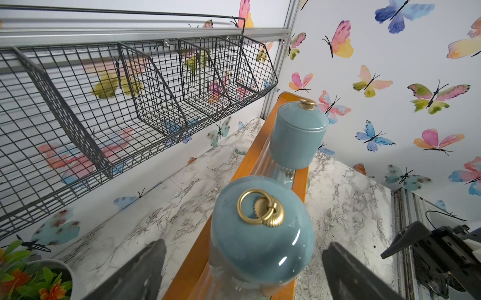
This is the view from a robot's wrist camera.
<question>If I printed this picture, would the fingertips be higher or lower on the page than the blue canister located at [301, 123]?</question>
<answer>lower</answer>
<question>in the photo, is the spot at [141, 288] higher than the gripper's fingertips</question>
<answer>no</answer>
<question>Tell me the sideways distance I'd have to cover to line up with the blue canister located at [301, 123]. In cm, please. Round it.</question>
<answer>right by 8 centimetres</answer>
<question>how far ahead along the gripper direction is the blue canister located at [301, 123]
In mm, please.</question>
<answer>around 161 millimetres</answer>
